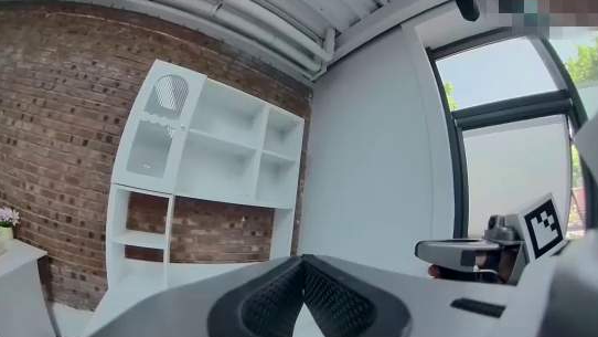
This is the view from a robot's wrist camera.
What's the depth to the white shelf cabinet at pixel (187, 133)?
71.9 centimetres

